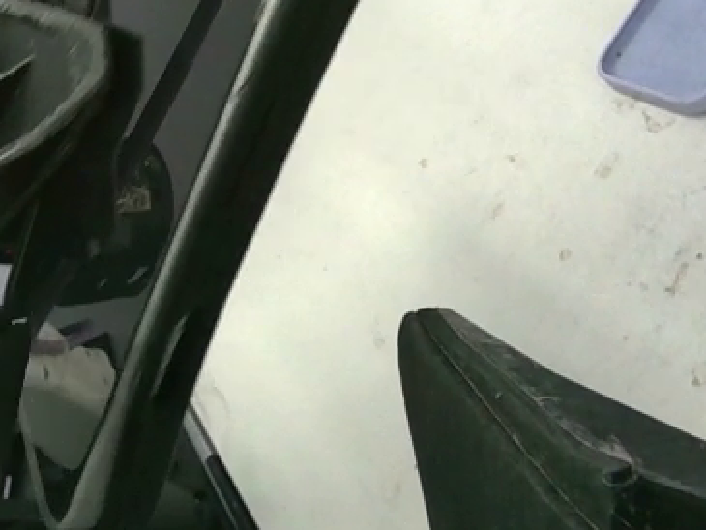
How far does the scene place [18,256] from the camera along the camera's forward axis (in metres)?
0.19

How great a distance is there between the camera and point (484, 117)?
52.7cm

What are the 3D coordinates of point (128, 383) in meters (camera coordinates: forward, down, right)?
(0.139, 0.020, -0.038)

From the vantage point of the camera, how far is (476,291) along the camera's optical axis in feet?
1.56

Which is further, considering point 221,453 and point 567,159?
point 221,453

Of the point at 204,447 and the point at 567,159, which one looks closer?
the point at 567,159

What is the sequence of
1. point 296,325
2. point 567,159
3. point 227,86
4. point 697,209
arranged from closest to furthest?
point 227,86
point 697,209
point 567,159
point 296,325

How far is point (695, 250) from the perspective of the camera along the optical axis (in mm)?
394

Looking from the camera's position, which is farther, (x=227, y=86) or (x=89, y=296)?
(x=89, y=296)

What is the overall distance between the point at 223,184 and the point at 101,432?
0.175 feet

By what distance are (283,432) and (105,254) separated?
410 millimetres

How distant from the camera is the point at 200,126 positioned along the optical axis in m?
0.12

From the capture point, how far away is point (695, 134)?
0.42 metres

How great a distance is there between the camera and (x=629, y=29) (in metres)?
0.46

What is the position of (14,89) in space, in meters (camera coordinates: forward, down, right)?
(0.180, -0.040, -0.077)

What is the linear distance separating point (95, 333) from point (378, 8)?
1.856 feet

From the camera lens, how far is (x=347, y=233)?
0.58 metres

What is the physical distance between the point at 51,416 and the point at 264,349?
1.428 ft

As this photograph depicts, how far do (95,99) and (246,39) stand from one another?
5.2 cm

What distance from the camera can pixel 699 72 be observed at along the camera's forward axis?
1.389 ft

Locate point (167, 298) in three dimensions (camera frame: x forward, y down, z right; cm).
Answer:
(13.1, 0.5, -3.0)

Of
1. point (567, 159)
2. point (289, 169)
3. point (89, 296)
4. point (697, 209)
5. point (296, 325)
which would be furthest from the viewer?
point (289, 169)

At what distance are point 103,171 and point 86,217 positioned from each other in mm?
10
